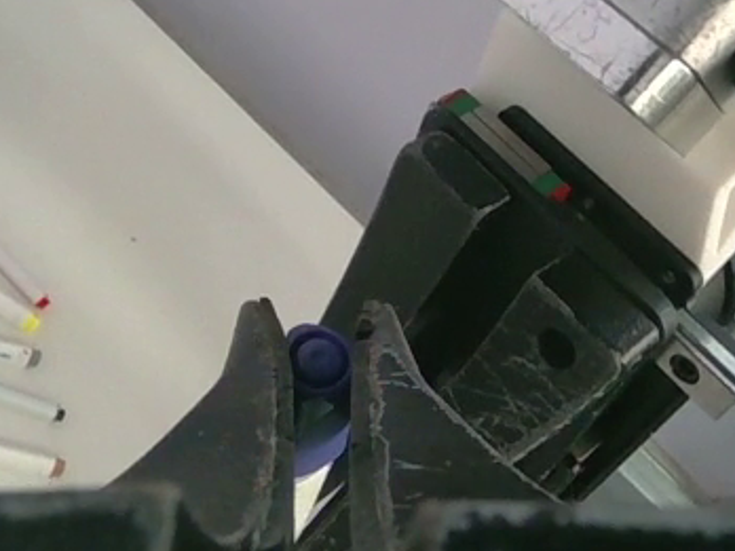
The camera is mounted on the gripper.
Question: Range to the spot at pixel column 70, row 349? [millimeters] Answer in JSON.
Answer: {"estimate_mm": 511}

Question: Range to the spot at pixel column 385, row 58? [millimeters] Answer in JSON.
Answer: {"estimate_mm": 714}

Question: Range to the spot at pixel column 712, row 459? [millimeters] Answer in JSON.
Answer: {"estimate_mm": 827}

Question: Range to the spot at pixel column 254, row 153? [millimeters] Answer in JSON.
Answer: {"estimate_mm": 647}

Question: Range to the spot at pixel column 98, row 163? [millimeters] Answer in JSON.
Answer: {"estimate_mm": 567}

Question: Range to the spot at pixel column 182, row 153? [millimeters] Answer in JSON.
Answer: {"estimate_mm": 609}

